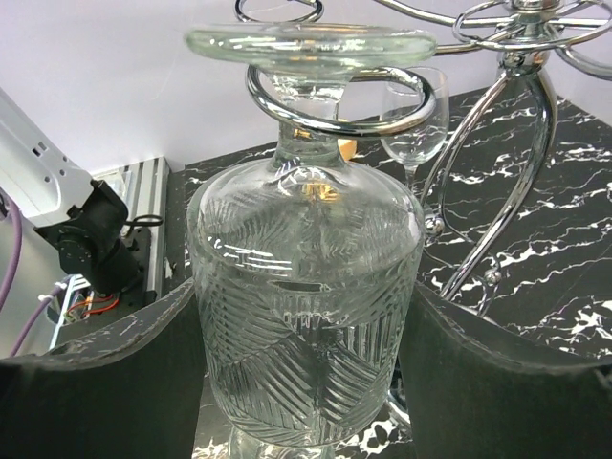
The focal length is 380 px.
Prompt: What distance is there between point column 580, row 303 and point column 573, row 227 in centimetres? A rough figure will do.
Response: 12 cm.

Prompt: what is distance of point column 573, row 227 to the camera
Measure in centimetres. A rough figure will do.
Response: 47 cm.

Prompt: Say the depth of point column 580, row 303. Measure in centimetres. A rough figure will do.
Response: 40 cm.

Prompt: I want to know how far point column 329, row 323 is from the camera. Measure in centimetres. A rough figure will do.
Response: 10 cm.

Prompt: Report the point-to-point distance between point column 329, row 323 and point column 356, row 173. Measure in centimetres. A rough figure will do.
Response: 4 cm.

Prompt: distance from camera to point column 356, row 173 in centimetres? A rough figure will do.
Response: 10 cm.

